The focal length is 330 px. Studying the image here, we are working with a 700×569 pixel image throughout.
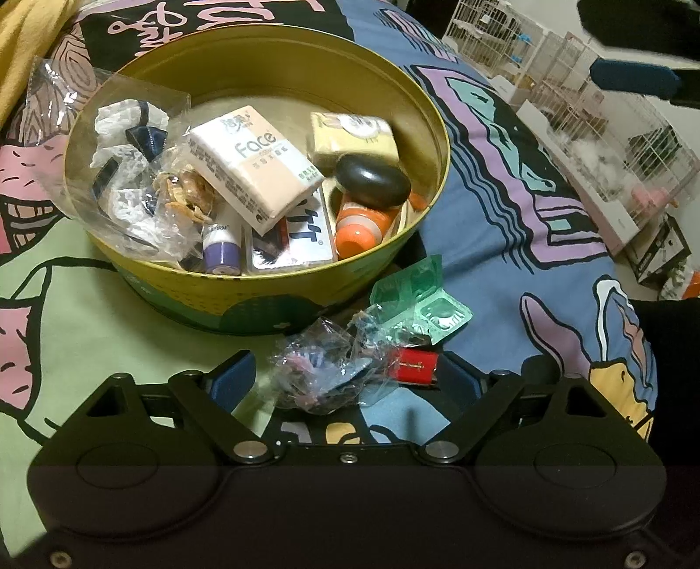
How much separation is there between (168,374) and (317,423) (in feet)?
0.323

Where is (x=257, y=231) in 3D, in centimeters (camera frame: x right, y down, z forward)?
(-5.2, -2.5, 18.0)

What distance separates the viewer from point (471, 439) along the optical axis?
0.062m

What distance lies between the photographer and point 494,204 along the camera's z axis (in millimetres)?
296

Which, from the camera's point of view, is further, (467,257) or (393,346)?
(467,257)

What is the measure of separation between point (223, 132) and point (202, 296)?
3.78 inches

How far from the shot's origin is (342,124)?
270 mm

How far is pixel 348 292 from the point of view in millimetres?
193

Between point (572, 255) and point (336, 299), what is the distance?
28.2 cm

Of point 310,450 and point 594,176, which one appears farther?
point 594,176

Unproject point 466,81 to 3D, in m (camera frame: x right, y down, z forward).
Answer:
(0.180, -0.297, 0.414)

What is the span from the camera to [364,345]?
171 millimetres

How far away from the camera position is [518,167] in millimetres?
343

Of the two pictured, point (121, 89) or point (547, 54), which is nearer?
point (121, 89)

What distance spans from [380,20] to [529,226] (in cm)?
47.6

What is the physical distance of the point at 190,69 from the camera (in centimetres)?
24.3

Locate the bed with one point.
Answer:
(503, 245)

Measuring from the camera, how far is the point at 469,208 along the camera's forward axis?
0.287 metres

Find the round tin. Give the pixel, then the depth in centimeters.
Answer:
[263,302], 16.0 centimeters
